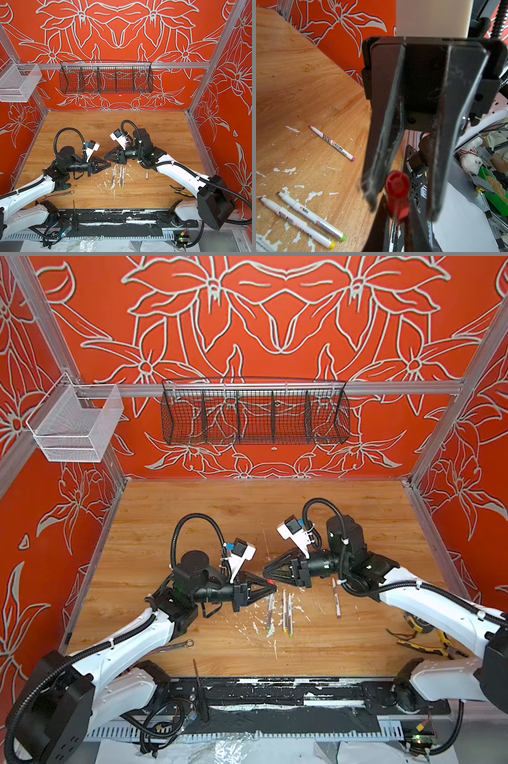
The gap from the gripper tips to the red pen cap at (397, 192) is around 3.0cm.
